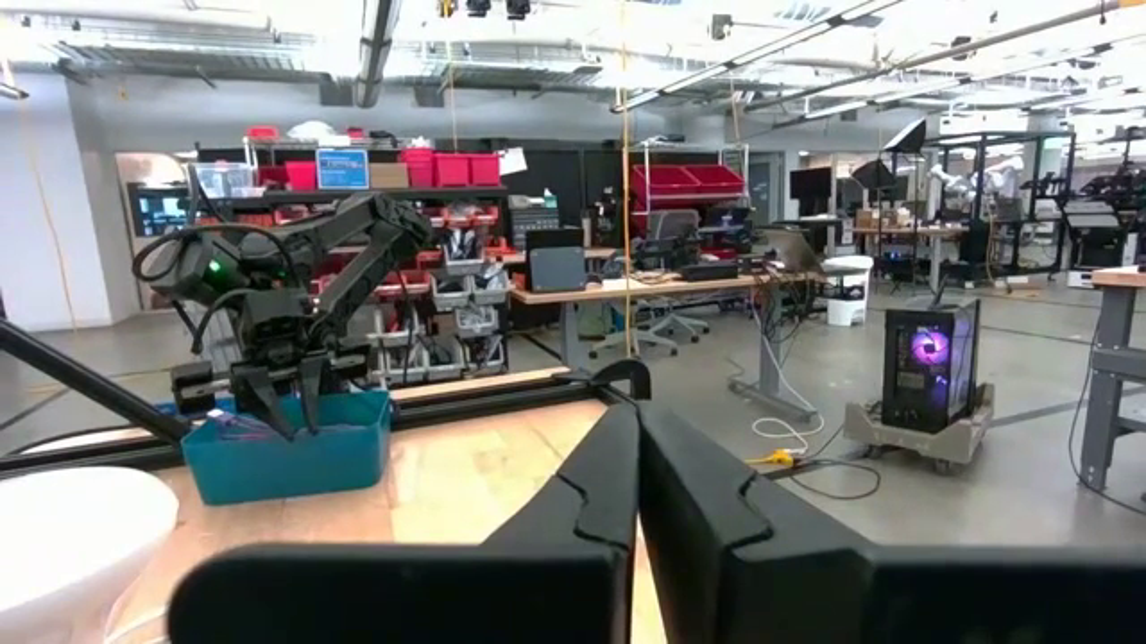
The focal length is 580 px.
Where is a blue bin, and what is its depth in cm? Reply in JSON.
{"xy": [332, 462], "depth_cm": 57.2}
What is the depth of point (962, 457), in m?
2.310
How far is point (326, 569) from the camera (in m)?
0.034
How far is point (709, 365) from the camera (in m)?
4.062
